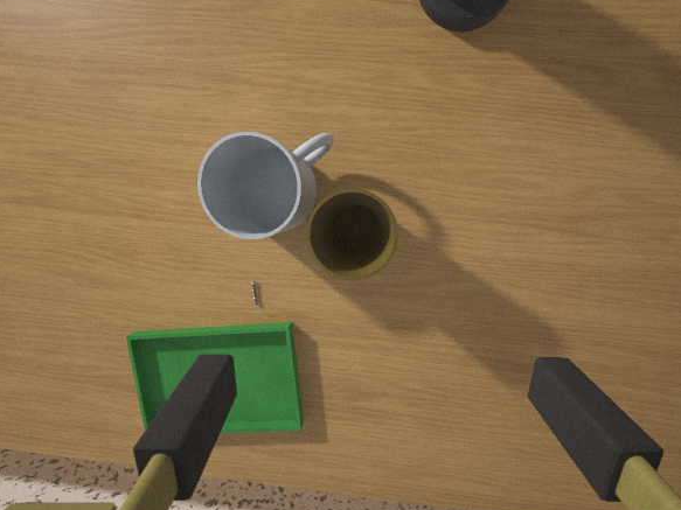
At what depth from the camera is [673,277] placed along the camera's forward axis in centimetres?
34.4

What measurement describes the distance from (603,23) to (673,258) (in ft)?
0.78

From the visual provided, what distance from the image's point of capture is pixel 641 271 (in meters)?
0.35

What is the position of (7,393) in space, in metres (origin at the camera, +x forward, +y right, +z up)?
(0.445, -0.415, -0.174)

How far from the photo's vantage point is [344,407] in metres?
0.40

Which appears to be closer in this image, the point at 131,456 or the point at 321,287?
the point at 321,287

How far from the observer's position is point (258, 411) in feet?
1.35

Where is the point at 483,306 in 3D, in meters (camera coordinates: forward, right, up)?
(0.368, 0.153, -0.055)

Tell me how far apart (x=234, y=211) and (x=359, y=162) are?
136mm

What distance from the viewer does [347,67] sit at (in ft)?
1.14

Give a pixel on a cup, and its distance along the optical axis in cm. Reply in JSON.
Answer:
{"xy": [352, 233], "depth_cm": 36.7}

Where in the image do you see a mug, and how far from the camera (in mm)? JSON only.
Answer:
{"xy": [259, 183], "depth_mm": 369}

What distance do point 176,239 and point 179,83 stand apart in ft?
0.53

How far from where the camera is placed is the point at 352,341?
15.31 inches

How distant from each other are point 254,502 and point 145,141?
1.825 ft

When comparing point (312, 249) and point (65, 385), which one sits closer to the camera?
point (312, 249)

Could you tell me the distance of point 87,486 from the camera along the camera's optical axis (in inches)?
22.56

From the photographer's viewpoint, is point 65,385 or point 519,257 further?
point 65,385

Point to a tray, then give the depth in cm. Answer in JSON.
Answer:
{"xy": [255, 371], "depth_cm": 40.3}

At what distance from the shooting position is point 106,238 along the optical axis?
1.311 ft
